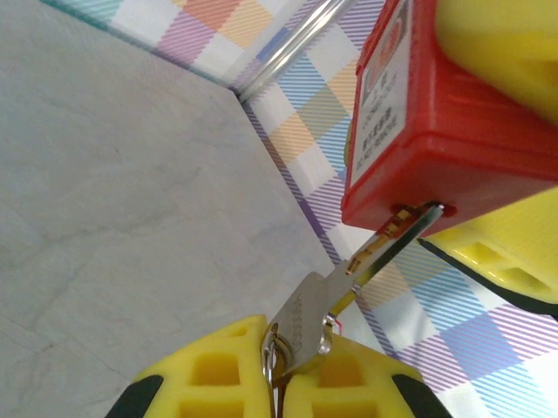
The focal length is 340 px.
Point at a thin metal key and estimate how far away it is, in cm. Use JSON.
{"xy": [299, 331], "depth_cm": 7.5}
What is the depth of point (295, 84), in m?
0.762
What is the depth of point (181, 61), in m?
0.653
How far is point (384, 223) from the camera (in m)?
0.068
